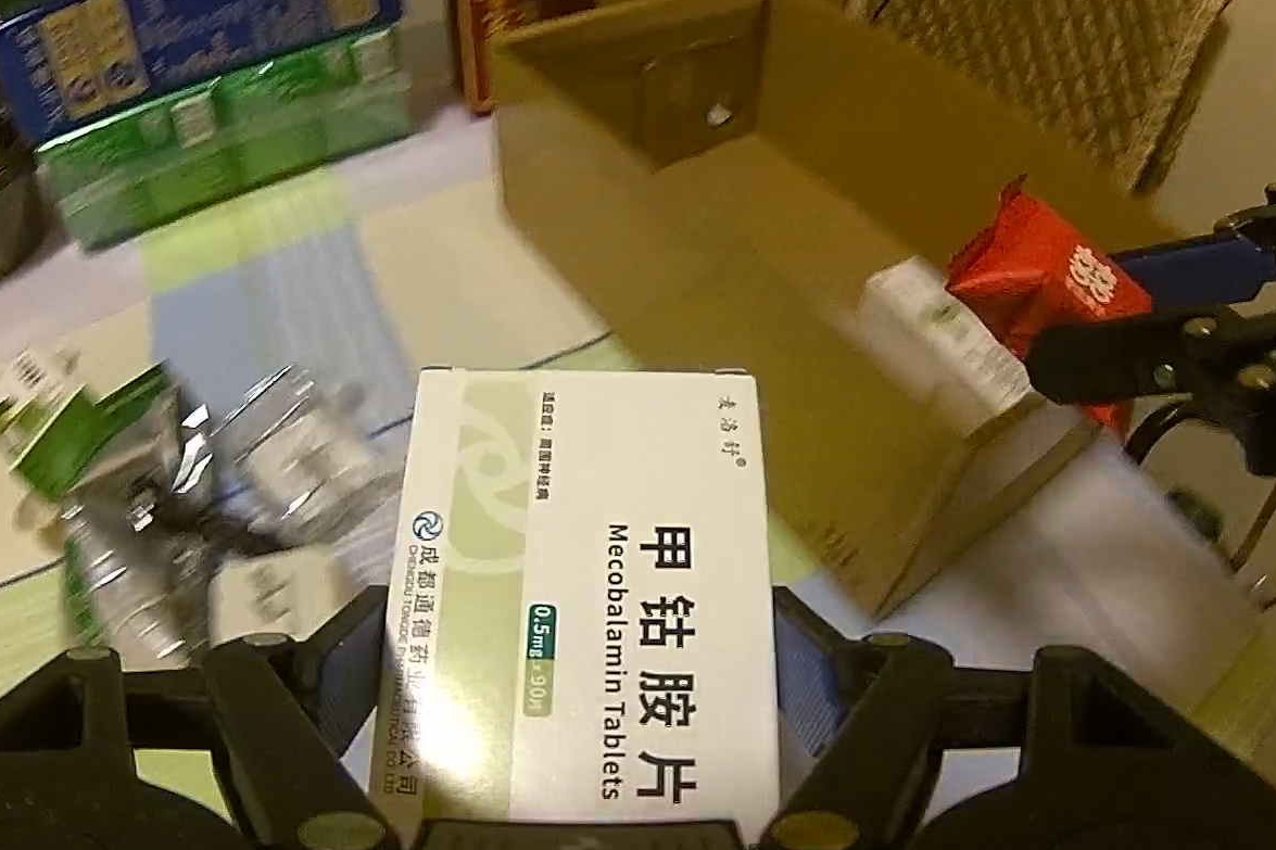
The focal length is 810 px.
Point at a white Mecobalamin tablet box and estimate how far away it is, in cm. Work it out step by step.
Pixel: (595, 583)
Opposite edges: (390, 587), (772, 608)
Apparent span = √((772 − 390)² + (608 − 587)²) = 383 px
Real span ≈ 6.8 cm
Depth = focal length × real span / apparent span = 810 × 6.8 / 383 = 14.4 cm
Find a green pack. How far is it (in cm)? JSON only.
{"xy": [60, 444], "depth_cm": 33.0}
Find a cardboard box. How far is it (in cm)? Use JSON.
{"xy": [704, 224], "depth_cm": 30.7}
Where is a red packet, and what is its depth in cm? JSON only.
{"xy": [1045, 274], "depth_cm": 17.2}
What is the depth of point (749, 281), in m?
0.299
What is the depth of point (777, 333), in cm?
29.9
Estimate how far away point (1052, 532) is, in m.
0.356
